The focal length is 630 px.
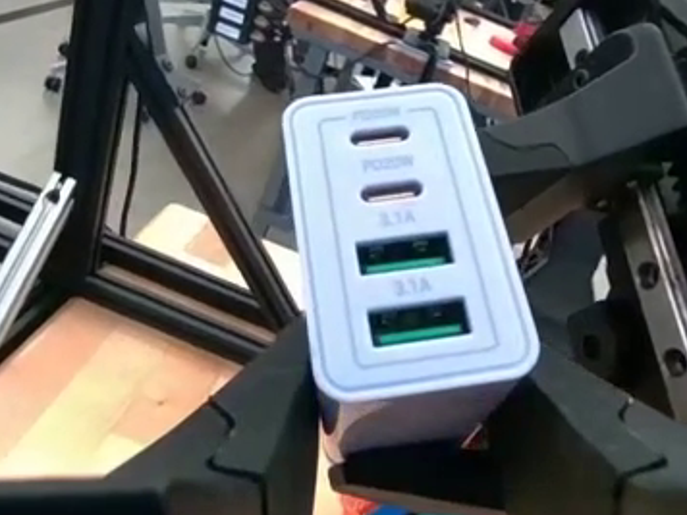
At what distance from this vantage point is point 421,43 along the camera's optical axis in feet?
5.340

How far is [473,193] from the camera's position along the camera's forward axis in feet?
0.292

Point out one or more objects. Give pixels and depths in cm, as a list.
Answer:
- lavender charger block [400, 247]: 8.6 cm

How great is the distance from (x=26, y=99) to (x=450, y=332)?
267.5cm

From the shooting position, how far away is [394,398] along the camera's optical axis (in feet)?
0.257

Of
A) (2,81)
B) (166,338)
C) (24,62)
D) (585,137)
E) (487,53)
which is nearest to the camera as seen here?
(585,137)

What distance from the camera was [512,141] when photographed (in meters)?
0.133

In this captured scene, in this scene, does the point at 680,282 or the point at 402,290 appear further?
the point at 680,282

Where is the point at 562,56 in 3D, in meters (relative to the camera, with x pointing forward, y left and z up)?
(0.178, -0.063, 0.058)

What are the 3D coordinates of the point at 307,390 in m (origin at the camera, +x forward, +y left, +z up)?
(0.081, 0.005, -0.017)

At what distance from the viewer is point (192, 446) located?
6.4 centimetres

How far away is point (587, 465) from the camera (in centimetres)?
6.7

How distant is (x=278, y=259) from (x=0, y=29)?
2787 mm

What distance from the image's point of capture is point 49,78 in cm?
253.3

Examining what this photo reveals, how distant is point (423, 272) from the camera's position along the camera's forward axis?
84 mm

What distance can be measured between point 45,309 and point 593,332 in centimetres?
45.4

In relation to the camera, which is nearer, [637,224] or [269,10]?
[637,224]
